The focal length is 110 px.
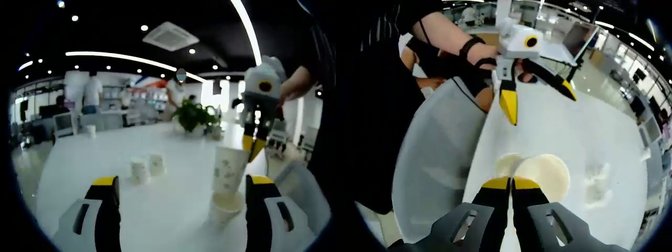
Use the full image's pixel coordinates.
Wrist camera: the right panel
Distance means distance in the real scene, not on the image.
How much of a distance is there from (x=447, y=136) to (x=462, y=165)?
4.03 inches

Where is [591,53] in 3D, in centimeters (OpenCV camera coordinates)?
(359.0, -326.7, 302.2)

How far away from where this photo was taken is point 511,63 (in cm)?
17.0

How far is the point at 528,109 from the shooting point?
40.4 cm

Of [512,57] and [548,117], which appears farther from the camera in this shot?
[548,117]

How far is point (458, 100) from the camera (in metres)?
0.27

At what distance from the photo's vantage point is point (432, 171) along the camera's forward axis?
209 millimetres

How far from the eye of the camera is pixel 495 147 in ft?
1.04

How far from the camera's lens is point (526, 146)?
0.33 meters

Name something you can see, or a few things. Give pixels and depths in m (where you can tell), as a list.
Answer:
- desk (588, 136): 0.367 m
- held cup (543, 176)

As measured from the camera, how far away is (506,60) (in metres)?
0.17

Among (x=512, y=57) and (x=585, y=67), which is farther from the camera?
(x=585, y=67)

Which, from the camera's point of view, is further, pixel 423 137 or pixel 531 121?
pixel 531 121

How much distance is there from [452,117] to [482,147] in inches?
4.73

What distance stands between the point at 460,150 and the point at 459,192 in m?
0.13

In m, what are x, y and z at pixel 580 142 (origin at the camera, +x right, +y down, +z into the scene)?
(0.263, 0.052, 0.350)

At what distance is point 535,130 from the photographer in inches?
14.09

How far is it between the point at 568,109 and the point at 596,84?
3158 mm
